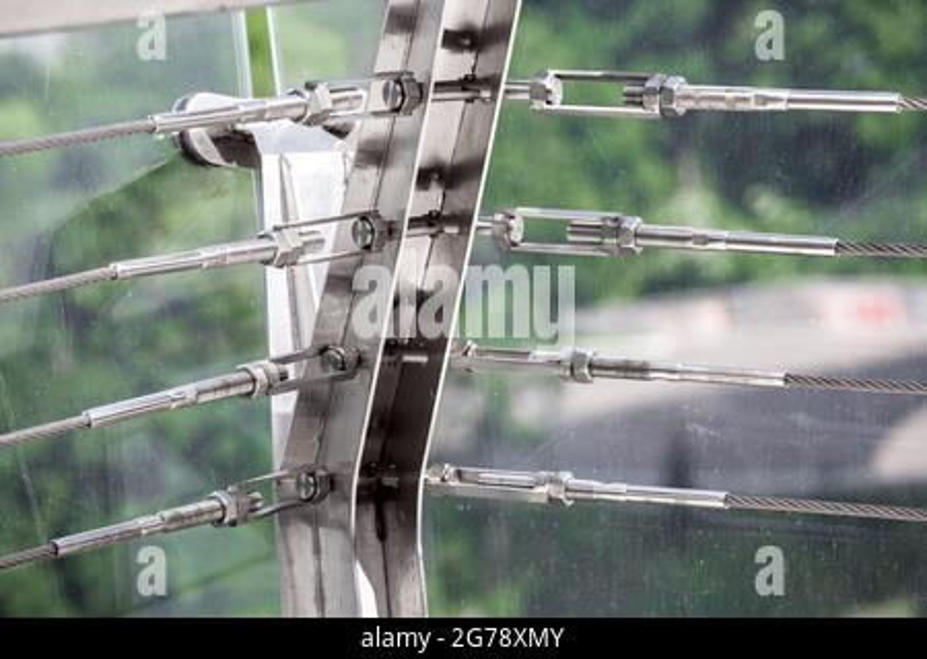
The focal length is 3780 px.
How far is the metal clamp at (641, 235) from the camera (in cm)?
187.8
